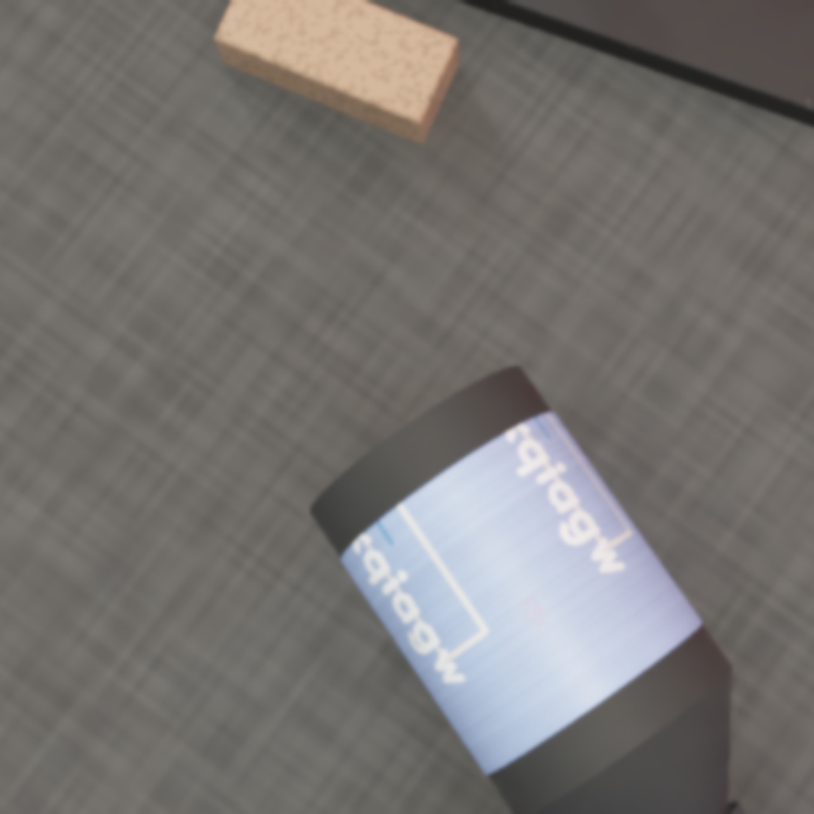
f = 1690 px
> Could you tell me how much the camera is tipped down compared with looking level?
roughly 80 deg
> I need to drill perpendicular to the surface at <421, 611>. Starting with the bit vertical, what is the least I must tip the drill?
roughly 46 deg
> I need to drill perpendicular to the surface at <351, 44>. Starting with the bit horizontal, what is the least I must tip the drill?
roughly 90 deg
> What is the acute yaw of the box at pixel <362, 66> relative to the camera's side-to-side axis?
roughly 24 deg
